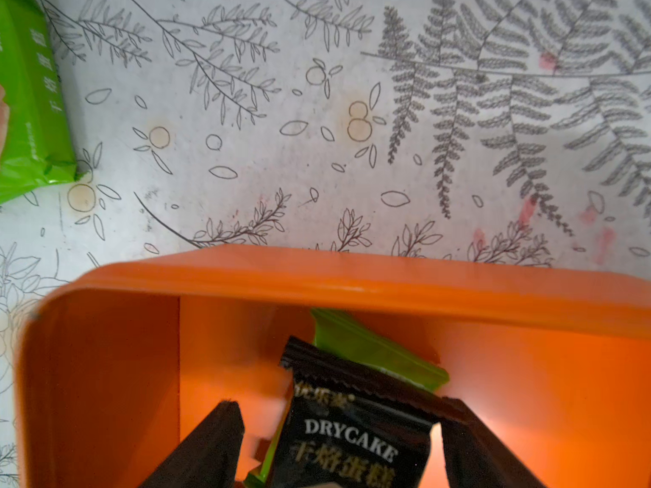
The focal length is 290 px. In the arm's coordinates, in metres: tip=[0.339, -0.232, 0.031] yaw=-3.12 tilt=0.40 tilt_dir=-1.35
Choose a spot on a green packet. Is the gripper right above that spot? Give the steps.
Green packet: at (9, 127)
Going straight down, the gripper lands at: (334, 411)
Offset right in the picture ≈ -0.120 m
Offset up in the picture ≈ 0.092 m
Picture right, in the arm's axes = (cos(yaw), sin(yaw)) = (cos(-3.12), sin(-3.12)) = (-1.000, -0.022)
Picture up, in the arm's axes = (-sin(yaw), cos(yaw)) = (0.022, -1.000)
Move = offset right × picture right + offset up × picture up = -0.120 × (-1.000, -0.022) + 0.092 × (0.022, -1.000) = (0.122, -0.089) m
New position = tip + move = (0.339, -0.232) + (0.122, -0.089) = (0.461, -0.321) m
Length of the move = √(0.122² + (-0.089)²) = 0.151 m
Lined up (within 0.02 m)? 0.151 ≥ 0.02, so no
